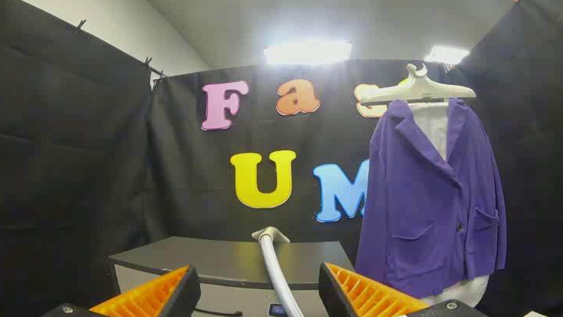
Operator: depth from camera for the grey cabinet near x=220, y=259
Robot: about 0.52 m
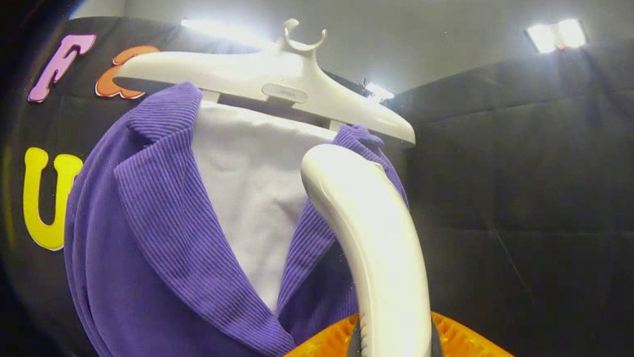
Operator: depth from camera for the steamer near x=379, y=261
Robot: about 0.11 m
